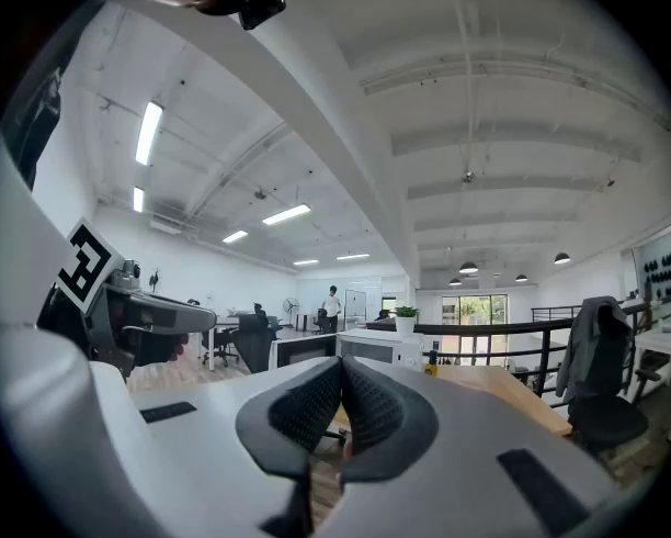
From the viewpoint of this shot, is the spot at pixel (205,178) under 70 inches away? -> no
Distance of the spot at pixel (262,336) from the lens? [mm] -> around 1437 millimetres
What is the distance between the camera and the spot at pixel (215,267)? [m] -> around 5.354 metres
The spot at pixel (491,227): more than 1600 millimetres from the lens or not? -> yes
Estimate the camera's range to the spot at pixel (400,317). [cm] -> around 79.5 centimetres
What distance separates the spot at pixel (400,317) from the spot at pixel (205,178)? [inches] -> around 176.8 inches
